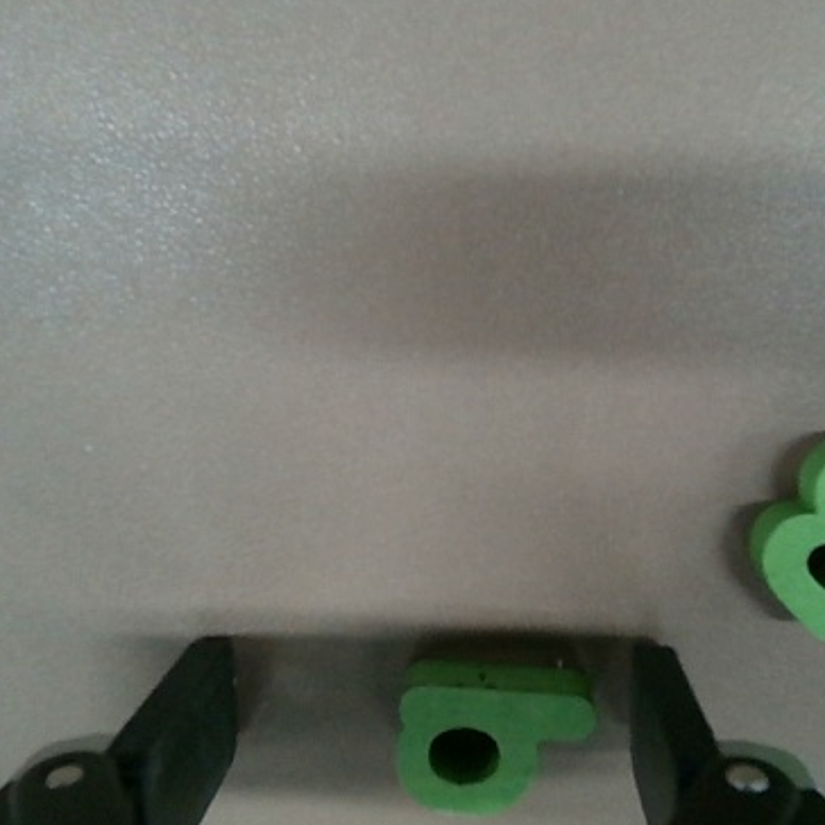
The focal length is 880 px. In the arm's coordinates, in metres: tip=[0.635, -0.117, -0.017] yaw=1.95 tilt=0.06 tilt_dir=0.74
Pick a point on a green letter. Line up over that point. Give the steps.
Green letter: pixel (490, 735)
Spot straight below the gripper: (430, 711)
Error right in the image ~ 0.011 m
Error up in the image ~ 0.003 m
Image right, in the arm's axes = (cos(yaw), sin(yaw)) = (cos(1.95), sin(1.95)) = (-0.370, 0.929)
Image up, in the arm's axes = (-sin(yaw), cos(yaw)) = (-0.929, -0.370)
Move = error right * image right + error up * image up = 0.011 * (-0.370, 0.929) + 0.003 * (-0.929, -0.370) = (-0.007, 0.009) m
Target = tip + move = (0.635, -0.117) + (-0.007, 0.009) = (0.628, -0.108) m
Length of the move = sqrt((-0.007)**2 + 0.009**2) = 0.011 m
Lined up already (within 0.02 m)? 0.011 < 0.02, so yes
